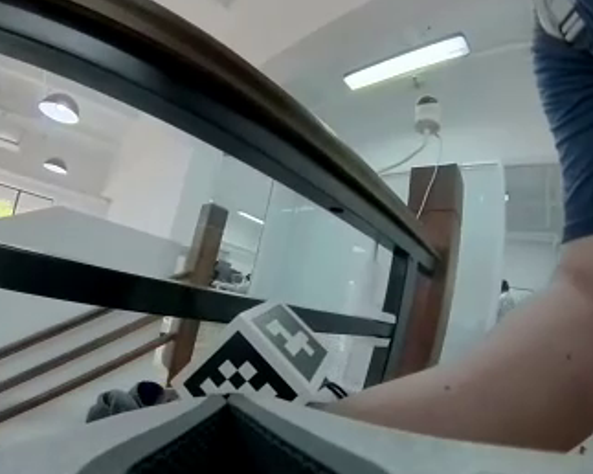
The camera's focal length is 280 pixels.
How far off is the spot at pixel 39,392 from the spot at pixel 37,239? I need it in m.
Just about 0.869 m.

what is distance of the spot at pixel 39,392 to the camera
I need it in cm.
Roughly 96.5 cm.

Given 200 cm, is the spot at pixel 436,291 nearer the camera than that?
yes

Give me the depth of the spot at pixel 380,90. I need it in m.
Roughly 3.241 m from the viewpoint.

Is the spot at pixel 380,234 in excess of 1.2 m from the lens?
no

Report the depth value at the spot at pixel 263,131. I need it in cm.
That's 27.0 cm.

